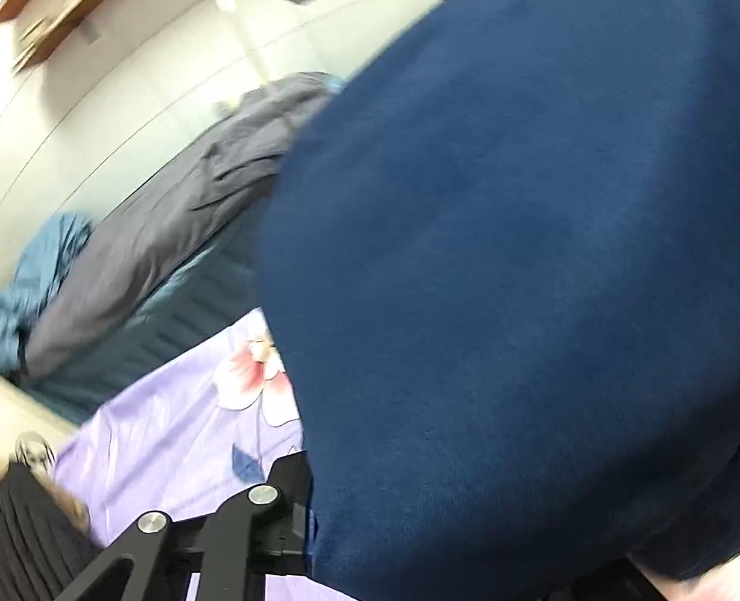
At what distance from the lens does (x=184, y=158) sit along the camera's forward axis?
1070 mm

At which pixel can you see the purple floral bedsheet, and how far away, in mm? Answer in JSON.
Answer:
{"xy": [169, 439], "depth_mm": 355}

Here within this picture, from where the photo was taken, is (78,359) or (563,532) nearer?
(563,532)

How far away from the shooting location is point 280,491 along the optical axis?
0.245ft

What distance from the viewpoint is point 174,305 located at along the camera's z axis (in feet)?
2.884

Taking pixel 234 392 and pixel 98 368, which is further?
pixel 98 368

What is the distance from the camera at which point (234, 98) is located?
3.902 feet

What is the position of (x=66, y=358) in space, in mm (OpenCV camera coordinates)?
(-1000, 170, 911)

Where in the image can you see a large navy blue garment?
(542, 236)

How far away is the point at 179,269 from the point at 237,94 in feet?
2.612

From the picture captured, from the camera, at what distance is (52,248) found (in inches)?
42.72

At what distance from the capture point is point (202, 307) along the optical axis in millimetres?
908

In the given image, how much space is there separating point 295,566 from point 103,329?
1.117 meters

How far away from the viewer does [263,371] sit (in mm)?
362

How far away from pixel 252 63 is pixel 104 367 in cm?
117.7

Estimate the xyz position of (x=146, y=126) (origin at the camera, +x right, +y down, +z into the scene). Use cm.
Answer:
(-86.9, -70.7, 115.8)

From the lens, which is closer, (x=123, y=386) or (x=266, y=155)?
(x=266, y=155)

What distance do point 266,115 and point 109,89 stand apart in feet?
2.955

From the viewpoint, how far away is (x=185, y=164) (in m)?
0.983
